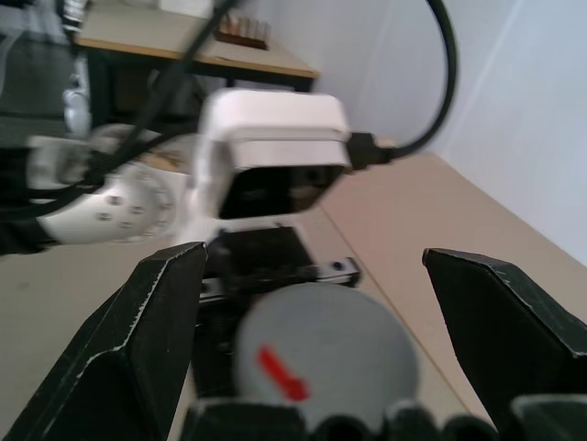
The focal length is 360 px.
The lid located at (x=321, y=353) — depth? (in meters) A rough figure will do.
0.09 m from the camera.
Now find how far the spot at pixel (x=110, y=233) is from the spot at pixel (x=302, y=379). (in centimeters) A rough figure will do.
17 cm
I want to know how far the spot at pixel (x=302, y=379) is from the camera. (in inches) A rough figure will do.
About 3 in from the camera.
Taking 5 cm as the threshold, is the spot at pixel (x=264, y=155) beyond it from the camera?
yep
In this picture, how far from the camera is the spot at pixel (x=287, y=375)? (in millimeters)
Looks like 89 mm.
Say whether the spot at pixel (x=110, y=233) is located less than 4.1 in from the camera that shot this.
nope
